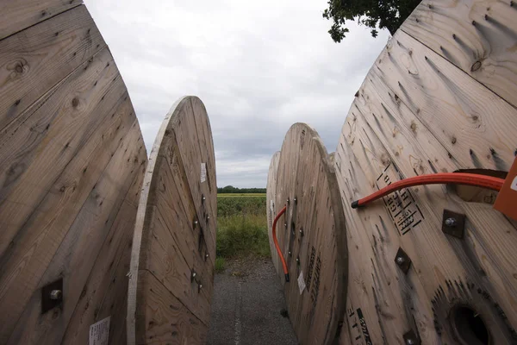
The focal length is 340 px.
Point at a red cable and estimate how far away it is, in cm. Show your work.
Position in the image: (434, 181)
Edge pixels: (351, 203), (503, 179)
Span in pixels = sqrt((503 - 351)^2 + (203 - 179)^2) = 154 px
Physical span ≈ 55.0 cm
Distance from the camera = focal length * physical span / span in pixels = 340 * 55.0 / 154 = 121.4 cm
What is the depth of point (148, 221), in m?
1.423
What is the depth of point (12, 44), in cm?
128.0
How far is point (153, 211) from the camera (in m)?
1.440
